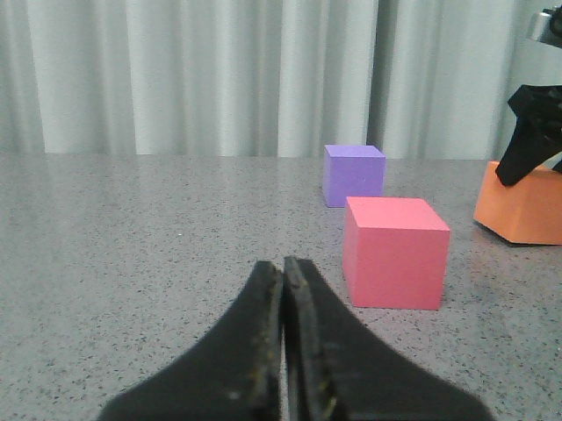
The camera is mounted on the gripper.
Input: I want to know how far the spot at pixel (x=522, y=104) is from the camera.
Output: around 352 mm
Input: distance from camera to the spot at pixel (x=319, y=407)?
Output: around 64 mm
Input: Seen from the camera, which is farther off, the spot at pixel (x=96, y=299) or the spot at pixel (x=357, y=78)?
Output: the spot at pixel (x=357, y=78)
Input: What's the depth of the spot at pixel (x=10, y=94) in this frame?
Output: around 704 mm
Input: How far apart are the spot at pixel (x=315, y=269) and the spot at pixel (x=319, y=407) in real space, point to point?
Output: around 48 mm
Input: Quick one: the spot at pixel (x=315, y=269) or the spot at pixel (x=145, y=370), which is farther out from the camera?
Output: the spot at pixel (x=145, y=370)
